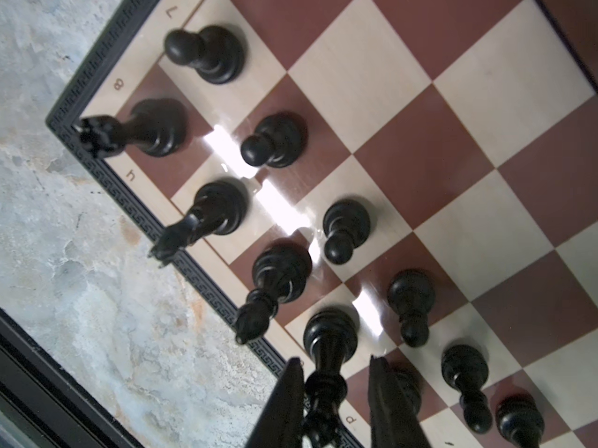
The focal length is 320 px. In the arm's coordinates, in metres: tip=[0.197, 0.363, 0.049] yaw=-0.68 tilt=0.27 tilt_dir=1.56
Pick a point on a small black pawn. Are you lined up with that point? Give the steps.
Small black pawn: at (464, 367)
Where the gripper would land: (330, 375)
Error right in the picture ≈ 0.043 m
Error up in the picture ≈ -0.008 m, ignoring height (the point only appears above the landing spot because of the viewpoint)
Picture right, in the arm's axes = (cos(yaw), sin(yaw)) = (cos(-0.68), sin(-0.68)) = (0.778, -0.629)
Picture up, in the arm's axes = (-sin(yaw), cos(yaw)) = (0.629, 0.778)
Move = error right × picture right + error up × picture up = 0.043 × (0.778, -0.629) + (-0.008) × (0.629, 0.778) = (0.028, -0.033) m
Goal = tip + move = (0.197, 0.363) + (0.028, -0.033) = (0.225, 0.330) m
Length of the move = √(0.028² + (-0.033)²) = 0.043 m
Lined up (within 0.02 m)? 0.043 ≥ 0.02, so no
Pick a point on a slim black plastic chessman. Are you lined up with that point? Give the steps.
Slim black plastic chessman: at (152, 129)
Where the gripper would land: (330, 375)
Error right in the picture ≈ -0.058 m
Error up in the picture ≈ 0.066 m
Picture right, in the arm's axes = (cos(yaw), sin(yaw)) = (cos(-0.68), sin(-0.68)) = (0.778, -0.629)
Picture up, in the arm's axes = (-sin(yaw), cos(yaw)) = (0.629, 0.778)
Move = error right × picture right + error up × picture up = -0.058 × (0.778, -0.629) + 0.066 × (0.629, 0.778) = (-0.004, 0.088) m
Goal = tip + move = (0.197, 0.363) + (-0.004, 0.088) = (0.193, 0.451) m
Length of the move = √((-0.004)² + 0.088²) = 0.088 m
Lined up (within 0.02 m)? 0.088 ≥ 0.02, so no
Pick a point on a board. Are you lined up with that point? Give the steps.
Board: at (392, 21)
Where the gripper would land: (330, 375)
Error right in the picture ≈ 0.014 m
Error up in the picture ≈ 0.095 m
Picture right, in the arm's axes = (cos(yaw), sin(yaw)) = (cos(-0.68), sin(-0.68)) = (0.778, -0.629)
Picture up, in the arm's axes = (-sin(yaw), cos(yaw)) = (0.629, 0.778)
Move = error right × picture right + error up × picture up = 0.014 × (0.778, -0.629) + 0.095 × (0.629, 0.778) = (0.071, 0.065) m
Goal = tip + move = (0.197, 0.363) + (0.071, 0.065) = (0.268, 0.428) m
Length of the move = √(0.071² + 0.065²) = 0.096 m
Lined up (within 0.02 m)? 0.096 ≥ 0.02, so no
